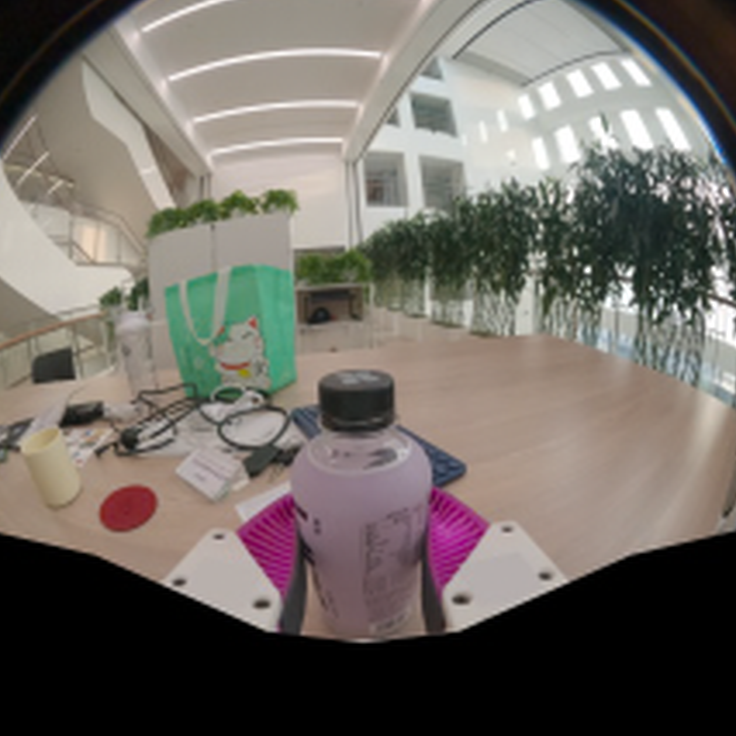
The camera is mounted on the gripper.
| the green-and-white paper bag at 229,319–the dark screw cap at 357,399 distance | 52.9 cm |
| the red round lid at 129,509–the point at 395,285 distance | 473.9 cm |
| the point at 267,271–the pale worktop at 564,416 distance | 61.9 cm |
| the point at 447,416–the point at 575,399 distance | 28.4 cm |
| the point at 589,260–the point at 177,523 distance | 252.0 cm |
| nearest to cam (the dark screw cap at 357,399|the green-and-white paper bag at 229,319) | The dark screw cap |
